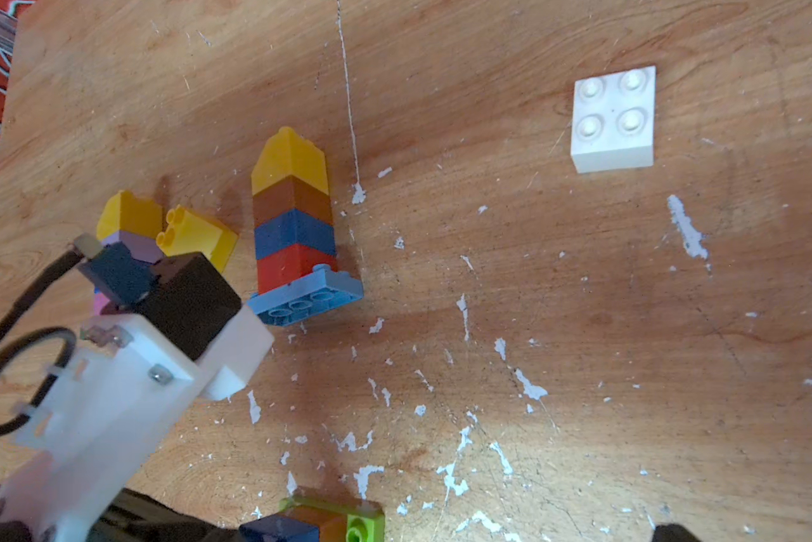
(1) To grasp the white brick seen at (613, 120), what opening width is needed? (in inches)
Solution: The estimated width of the white brick seen at (613, 120) is 1.3 in.
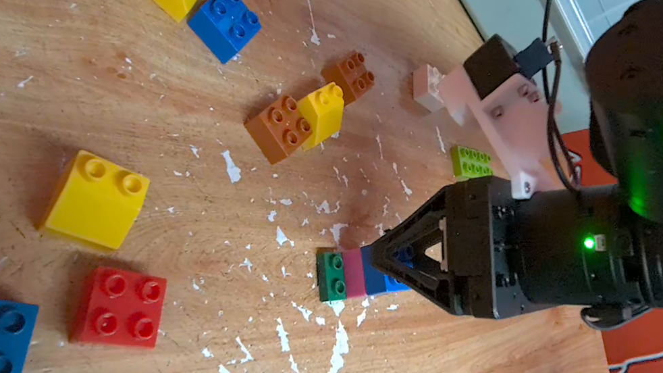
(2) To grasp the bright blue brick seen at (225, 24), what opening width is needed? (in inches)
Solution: The estimated width of the bright blue brick seen at (225, 24) is 1.4 in.
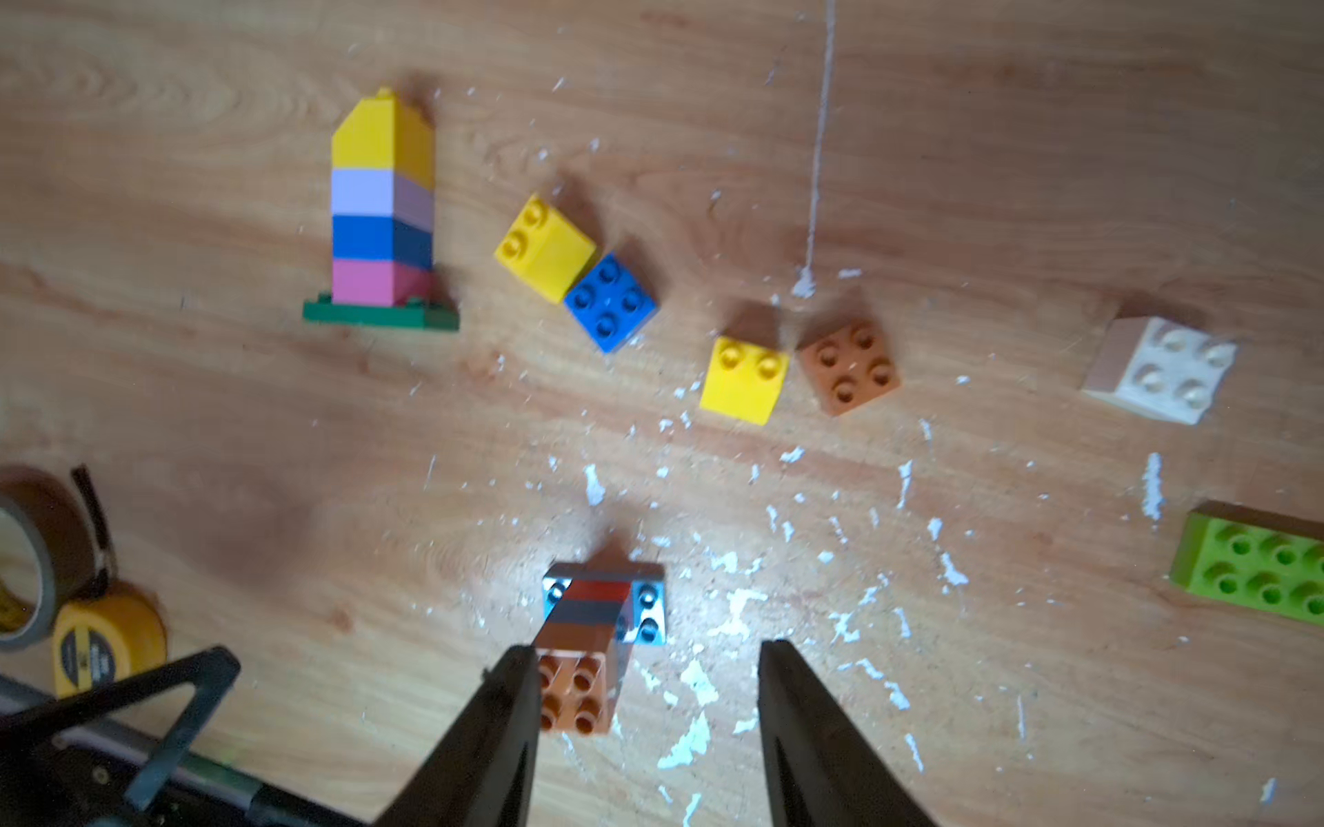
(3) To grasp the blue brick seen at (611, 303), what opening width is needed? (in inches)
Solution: The estimated width of the blue brick seen at (611, 303) is 1.3 in.
